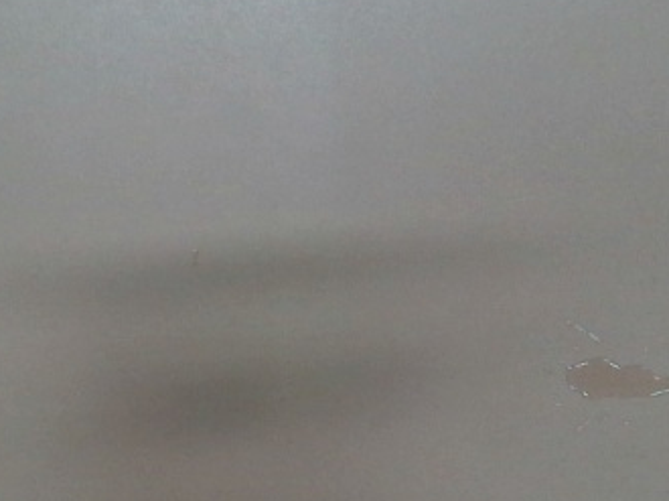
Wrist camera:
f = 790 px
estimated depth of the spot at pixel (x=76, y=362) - 55.1 centimeters
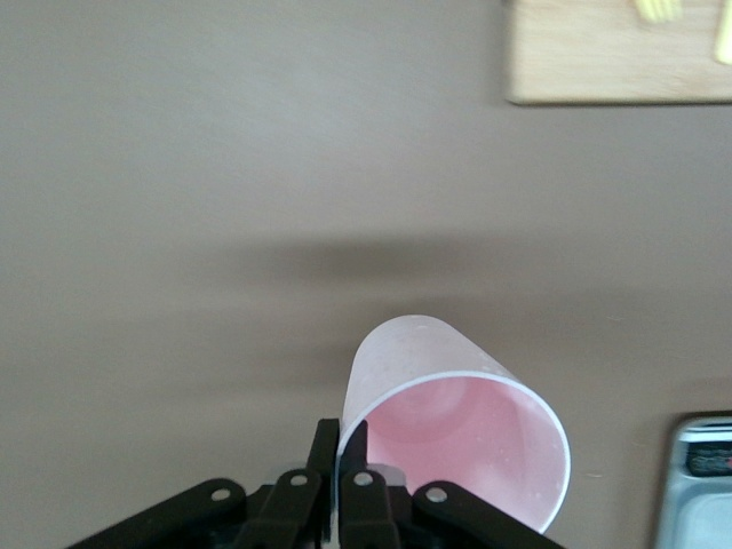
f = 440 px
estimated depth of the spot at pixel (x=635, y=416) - 35.9 centimeters
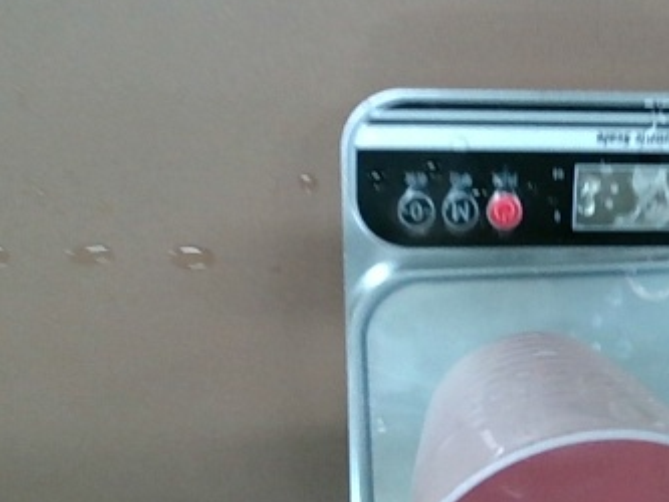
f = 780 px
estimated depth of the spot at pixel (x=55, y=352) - 29.6 centimeters
